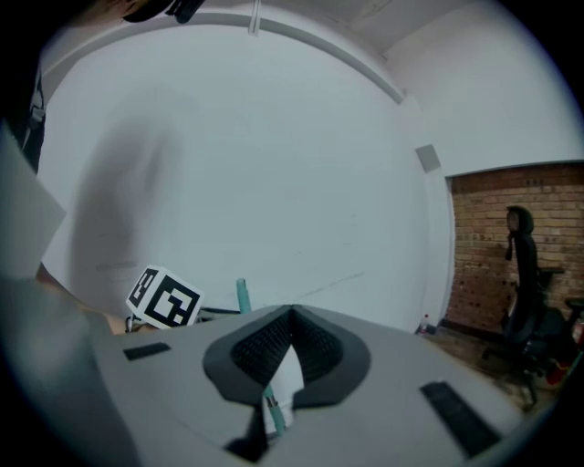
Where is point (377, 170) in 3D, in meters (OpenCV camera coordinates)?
(0.367, -0.277, 0.515)

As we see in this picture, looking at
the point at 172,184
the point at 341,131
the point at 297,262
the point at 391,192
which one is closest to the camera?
the point at 172,184

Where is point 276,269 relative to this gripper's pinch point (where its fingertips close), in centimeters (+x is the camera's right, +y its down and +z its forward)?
(-3.4, 3.5, 22.2)

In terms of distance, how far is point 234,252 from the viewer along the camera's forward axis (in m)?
0.29

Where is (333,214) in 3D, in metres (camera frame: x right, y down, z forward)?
(0.122, -0.057, 0.403)

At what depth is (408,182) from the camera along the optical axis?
2.188 feet

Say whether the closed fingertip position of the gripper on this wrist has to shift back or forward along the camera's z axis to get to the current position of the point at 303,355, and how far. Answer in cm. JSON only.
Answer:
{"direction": "back", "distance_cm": 2.5}

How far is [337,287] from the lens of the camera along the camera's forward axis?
411mm

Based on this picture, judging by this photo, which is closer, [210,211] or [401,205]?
[210,211]

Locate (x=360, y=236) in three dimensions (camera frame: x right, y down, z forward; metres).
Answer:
(0.239, 0.011, 0.456)

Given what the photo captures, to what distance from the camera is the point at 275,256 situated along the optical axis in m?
0.33

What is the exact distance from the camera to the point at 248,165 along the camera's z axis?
29.9cm

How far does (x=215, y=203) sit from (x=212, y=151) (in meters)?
0.12

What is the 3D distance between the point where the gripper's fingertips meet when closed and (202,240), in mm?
244

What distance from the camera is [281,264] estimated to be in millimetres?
335

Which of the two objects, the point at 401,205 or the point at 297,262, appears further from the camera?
the point at 401,205

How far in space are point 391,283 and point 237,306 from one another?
2.211 ft

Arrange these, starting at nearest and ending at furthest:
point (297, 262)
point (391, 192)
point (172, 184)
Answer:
point (172, 184) < point (297, 262) < point (391, 192)

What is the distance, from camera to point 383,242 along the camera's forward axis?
52.3 centimetres

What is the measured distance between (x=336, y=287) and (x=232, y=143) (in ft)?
1.63

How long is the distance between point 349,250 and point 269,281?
0.27 meters

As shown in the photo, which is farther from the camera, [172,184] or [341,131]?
[341,131]

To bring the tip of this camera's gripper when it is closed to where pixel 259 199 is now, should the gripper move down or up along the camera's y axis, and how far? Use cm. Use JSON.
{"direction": "up", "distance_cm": 13.3}

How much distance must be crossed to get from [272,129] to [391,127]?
33.57 inches

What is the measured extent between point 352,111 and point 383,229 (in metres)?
0.55

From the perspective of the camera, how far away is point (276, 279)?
1.078ft

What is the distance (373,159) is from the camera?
1.664ft
